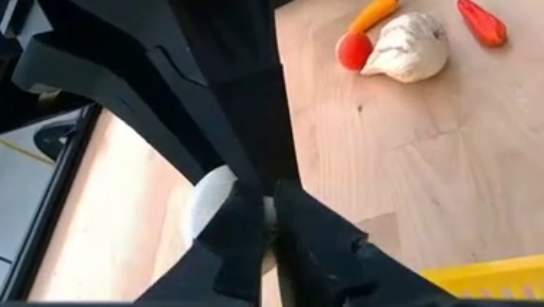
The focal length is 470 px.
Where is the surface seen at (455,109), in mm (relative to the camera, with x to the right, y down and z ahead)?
(114, -28, 305)

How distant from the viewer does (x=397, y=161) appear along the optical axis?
12.01 inches

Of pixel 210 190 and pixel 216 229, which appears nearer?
pixel 216 229

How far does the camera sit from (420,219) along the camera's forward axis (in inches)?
10.76

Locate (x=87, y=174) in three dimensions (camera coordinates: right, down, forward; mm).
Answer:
(-206, 23, 509)

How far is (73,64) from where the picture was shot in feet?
0.404

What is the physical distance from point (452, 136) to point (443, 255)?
0.253ft

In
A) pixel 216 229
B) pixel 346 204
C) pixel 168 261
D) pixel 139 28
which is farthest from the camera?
pixel 168 261

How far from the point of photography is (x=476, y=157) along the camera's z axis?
278mm

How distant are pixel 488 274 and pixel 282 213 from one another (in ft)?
0.405

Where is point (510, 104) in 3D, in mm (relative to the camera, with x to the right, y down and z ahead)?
(139, -29, 286)

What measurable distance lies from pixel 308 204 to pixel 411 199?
207mm

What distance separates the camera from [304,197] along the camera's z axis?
0.094 metres

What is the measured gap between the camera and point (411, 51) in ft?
1.004

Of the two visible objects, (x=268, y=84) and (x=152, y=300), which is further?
(x=268, y=84)

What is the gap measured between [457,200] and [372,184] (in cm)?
5.3

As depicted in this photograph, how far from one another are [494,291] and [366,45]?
22.3 centimetres

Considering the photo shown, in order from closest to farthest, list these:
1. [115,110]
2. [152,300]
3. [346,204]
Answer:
1. [152,300]
2. [115,110]
3. [346,204]

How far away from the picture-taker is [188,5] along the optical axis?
0.110 m

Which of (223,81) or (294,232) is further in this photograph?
(223,81)

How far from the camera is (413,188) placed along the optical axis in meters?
0.287

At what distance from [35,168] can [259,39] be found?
2.959 m

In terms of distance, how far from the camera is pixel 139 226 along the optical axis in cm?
40.4
